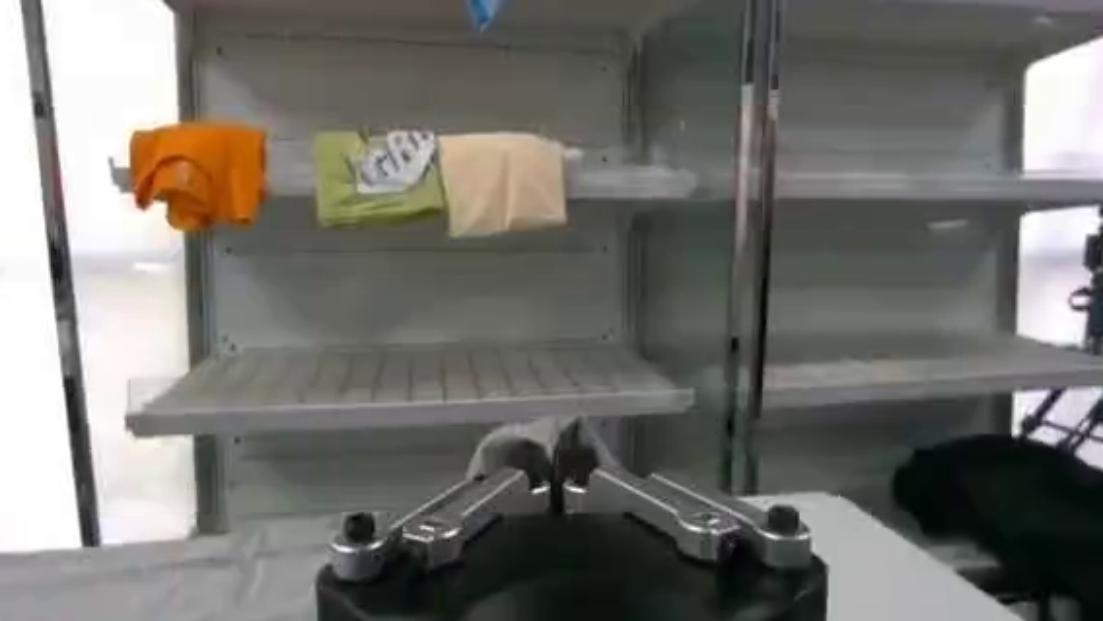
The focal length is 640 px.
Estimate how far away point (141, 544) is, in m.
0.446
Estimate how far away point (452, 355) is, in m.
1.281
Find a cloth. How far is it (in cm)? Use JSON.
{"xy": [197, 160], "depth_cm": 89.8}
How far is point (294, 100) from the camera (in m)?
1.294
